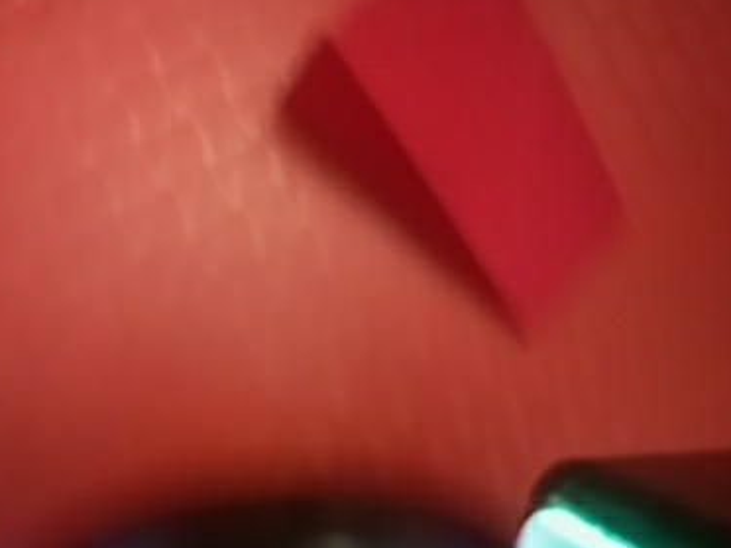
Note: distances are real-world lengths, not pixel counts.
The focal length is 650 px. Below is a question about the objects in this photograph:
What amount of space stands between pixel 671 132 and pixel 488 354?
6.3 cm

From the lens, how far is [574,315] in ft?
0.45

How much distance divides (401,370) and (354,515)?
29mm

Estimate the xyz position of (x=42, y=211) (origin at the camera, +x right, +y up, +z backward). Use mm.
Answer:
(-55, 11, -106)

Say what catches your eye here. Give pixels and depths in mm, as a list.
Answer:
- red wedge (474,120): 124 mm

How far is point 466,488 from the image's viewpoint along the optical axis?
127 millimetres

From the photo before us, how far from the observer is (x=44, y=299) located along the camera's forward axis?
4.15 inches

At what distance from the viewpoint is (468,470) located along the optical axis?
0.13 m

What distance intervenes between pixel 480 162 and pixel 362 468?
0.06m

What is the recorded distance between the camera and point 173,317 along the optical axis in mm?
112

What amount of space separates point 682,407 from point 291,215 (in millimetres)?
94

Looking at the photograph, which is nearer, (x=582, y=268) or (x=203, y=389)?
(x=203, y=389)

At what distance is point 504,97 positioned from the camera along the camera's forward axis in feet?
0.42

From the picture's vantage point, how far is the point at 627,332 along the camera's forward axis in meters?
0.14

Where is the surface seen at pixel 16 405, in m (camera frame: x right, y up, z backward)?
(-0.060, -0.022, -0.103)

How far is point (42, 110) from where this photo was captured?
0.11 m

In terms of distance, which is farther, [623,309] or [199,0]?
[623,309]
